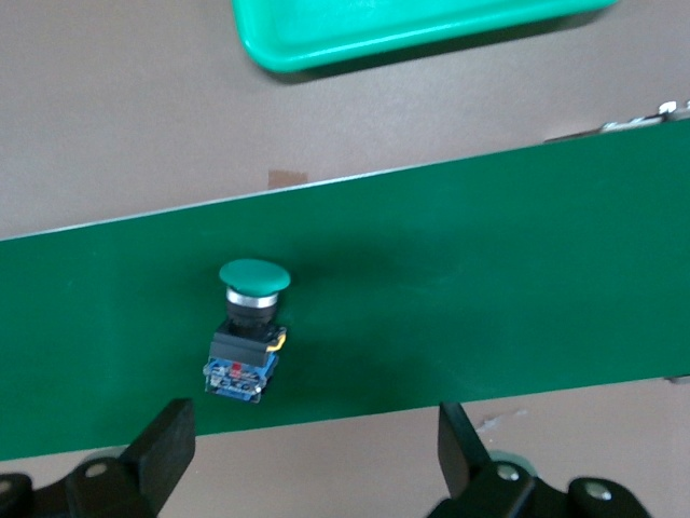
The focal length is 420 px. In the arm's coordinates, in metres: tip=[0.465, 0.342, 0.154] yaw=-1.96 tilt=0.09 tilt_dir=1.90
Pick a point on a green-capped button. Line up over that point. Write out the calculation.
Green-capped button: at (252, 277)
Spot straight below the gripper: (338, 332)
Offset right in the picture: about -0.047 m
Offset up in the picture: about 0.037 m
Picture right, in the arm's axes = (cos(yaw), sin(yaw)) = (cos(-1.96), sin(-1.96)) = (-0.379, -0.925)
Picture up, in the arm's axes = (-sin(yaw), cos(yaw)) = (0.925, -0.379)
Move = offset right * picture right + offset up * picture up = -0.047 * (-0.379, -0.925) + 0.037 * (0.925, -0.379) = (0.052, 0.029) m
Goal = tip + move = (0.465, 0.342) + (0.052, 0.029) = (0.517, 0.371) m
Length of the move = sqrt(0.052^2 + 0.029^2) = 0.060 m
Lined up to begin with (within 0.02 m)? 0.060 >= 0.02, so no
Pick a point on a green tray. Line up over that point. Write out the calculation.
Green tray: at (286, 35)
Spot straight below the gripper: (338, 332)
Offset right in the picture: about -0.038 m
Offset up in the picture: about 0.191 m
Picture right, in the arm's axes = (cos(yaw), sin(yaw)) = (cos(-1.96), sin(-1.96)) = (-0.379, -0.925)
Picture up, in the arm's axes = (-sin(yaw), cos(yaw)) = (0.925, -0.379)
Move = offset right * picture right + offset up * picture up = -0.038 * (-0.379, -0.925) + 0.191 * (0.925, -0.379) = (0.191, -0.037) m
Goal = tip + move = (0.465, 0.342) + (0.191, -0.037) = (0.656, 0.305) m
Length of the move = sqrt(0.191^2 + (-0.037)^2) = 0.195 m
Lined up to begin with (within 0.02 m)? 0.195 >= 0.02, so no
